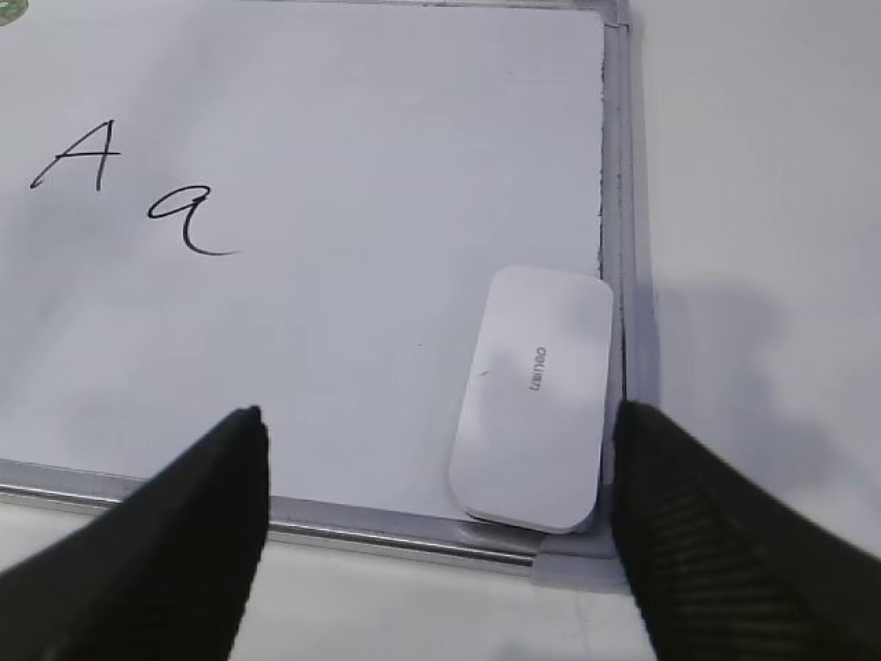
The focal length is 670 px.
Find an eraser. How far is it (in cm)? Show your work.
Location: (536, 397)
Endpoints: (467, 385), (606, 411)
Apparent size = sqrt((606 - 467)**2 + (411 - 385)**2) = 141 px
Real size ~ 6.3 cm
Depth = focal length * real size / apparent size = 670 * 6.3 / 141 = 29.9 cm
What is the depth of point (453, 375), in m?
0.347
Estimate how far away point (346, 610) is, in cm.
28.9
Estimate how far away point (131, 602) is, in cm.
6.9
